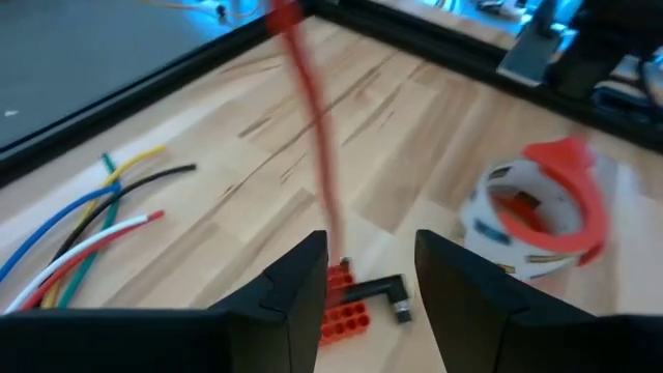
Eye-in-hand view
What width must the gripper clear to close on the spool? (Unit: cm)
9.5 centimetres
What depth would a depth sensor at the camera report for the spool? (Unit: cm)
28.6 centimetres
